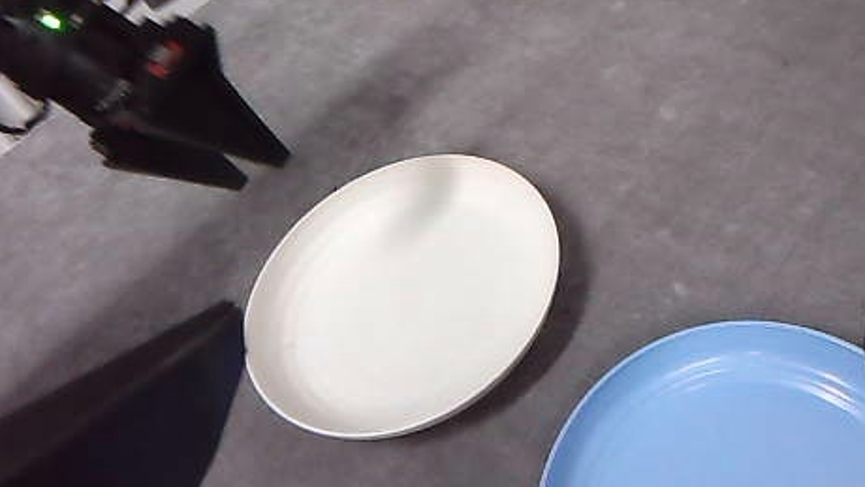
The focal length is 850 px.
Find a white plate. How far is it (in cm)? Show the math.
Position in the image: (405, 292)
Endpoints: (283, 417), (524, 177)
Span in pixels = sqrt((524 - 283)^2 + (417 - 177)^2) = 340 px
Real span ≈ 19.8 cm
Distance = focal length * real span / span in pixels = 850 * 19.8 / 340 = 49.5 cm
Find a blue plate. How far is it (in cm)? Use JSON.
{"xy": [747, 454], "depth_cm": 41.3}
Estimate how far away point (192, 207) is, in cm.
64.5
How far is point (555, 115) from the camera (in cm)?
62.0
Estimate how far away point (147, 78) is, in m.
0.44
